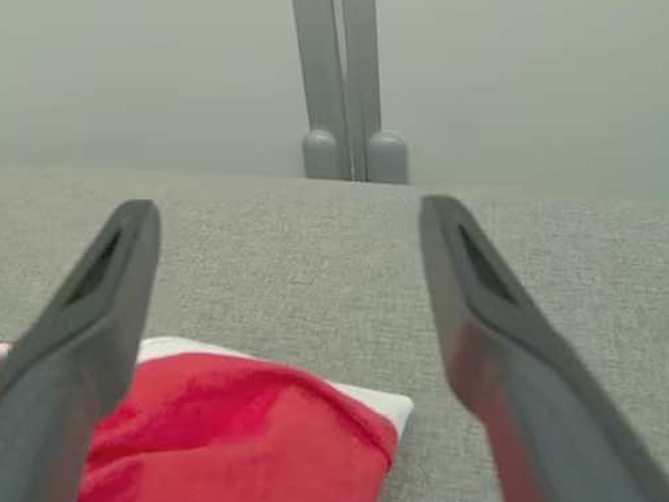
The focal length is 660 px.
point [333, 441] camera range: 20.2 cm
lens-to-point [7, 281] distance: 32.8 cm
point [129, 158] or point [313, 454] farther away: Point [129, 158]
measured depth of point [438, 422]: 25.0 cm
camera depth of point [74, 366]: 7.7 cm
point [438, 422] to point [7, 281] dist: 22.2 cm
